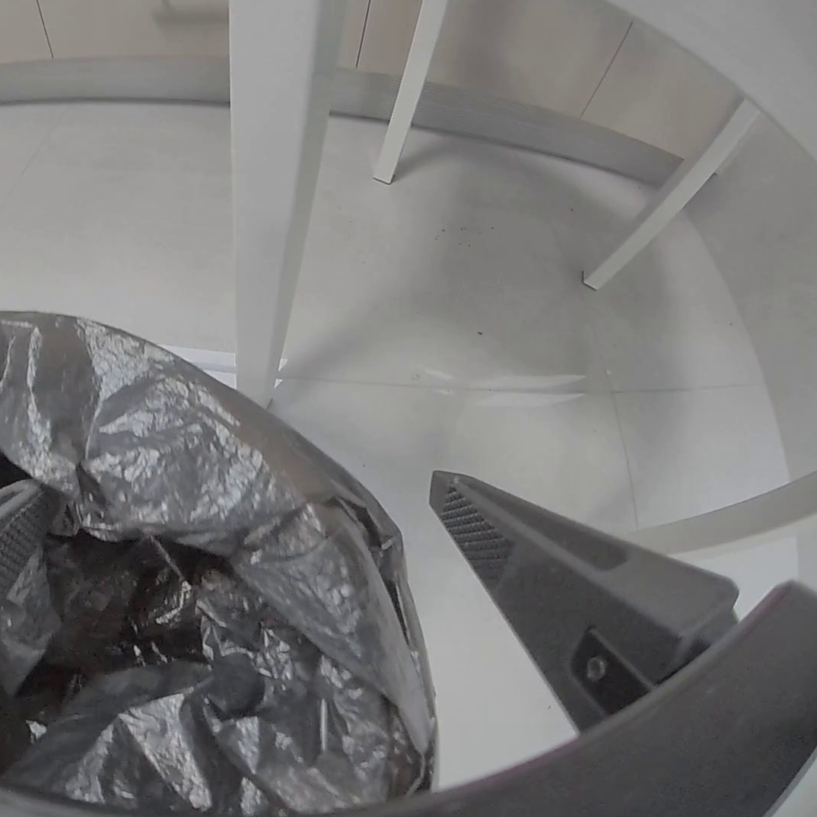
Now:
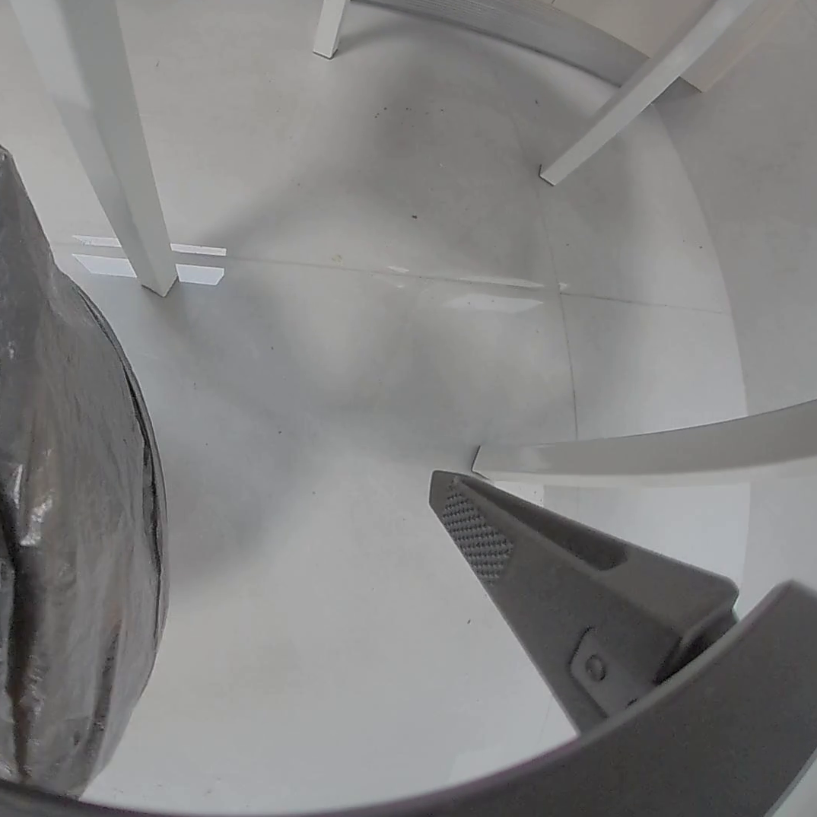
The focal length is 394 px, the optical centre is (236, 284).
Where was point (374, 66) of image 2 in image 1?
[429, 190]
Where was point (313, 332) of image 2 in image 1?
[400, 447]
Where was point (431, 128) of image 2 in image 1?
[486, 246]
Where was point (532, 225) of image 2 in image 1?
[581, 330]
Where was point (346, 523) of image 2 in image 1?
[436, 626]
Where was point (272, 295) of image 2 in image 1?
[361, 414]
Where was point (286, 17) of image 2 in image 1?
[346, 144]
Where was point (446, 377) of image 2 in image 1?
[519, 481]
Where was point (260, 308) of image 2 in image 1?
[350, 427]
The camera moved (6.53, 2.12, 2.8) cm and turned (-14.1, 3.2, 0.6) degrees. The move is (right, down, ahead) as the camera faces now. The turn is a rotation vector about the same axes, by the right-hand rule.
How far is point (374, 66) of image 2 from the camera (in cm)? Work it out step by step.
Match in image 1: (429, 190)
Lens distortion: too large to triangulate
Depth ≈ 45.3 cm
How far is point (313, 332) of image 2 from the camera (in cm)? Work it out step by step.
Match in image 1: (400, 447)
Lens distortion: too large to triangulate
Depth ≈ 33.6 cm
